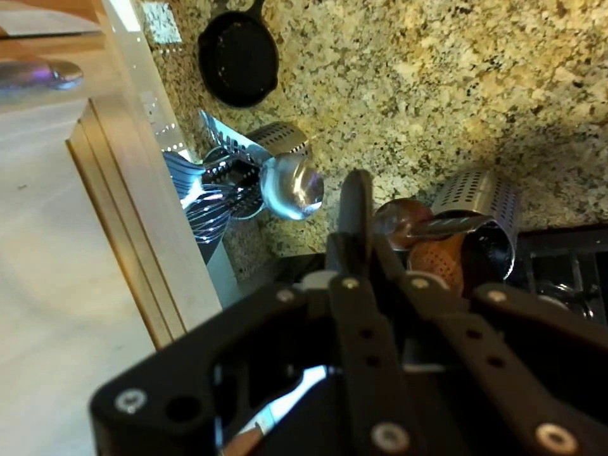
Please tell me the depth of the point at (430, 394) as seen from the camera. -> 93 millimeters
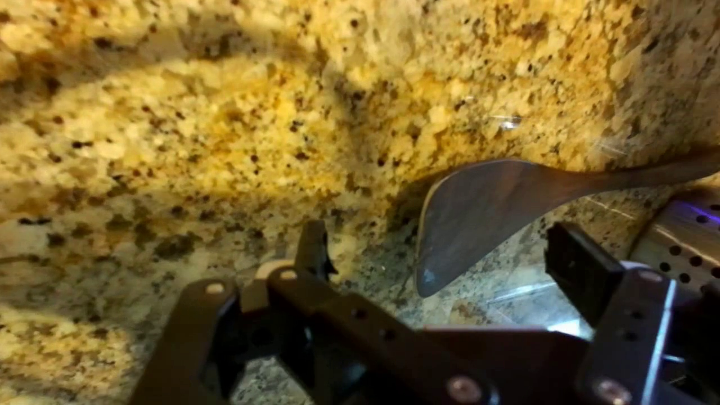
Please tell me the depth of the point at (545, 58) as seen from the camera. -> 219 millimeters
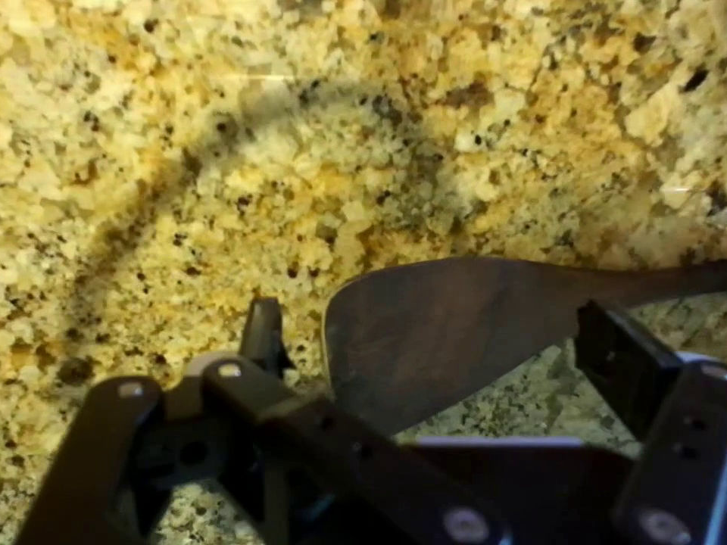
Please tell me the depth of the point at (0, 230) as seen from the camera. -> 208 millimeters
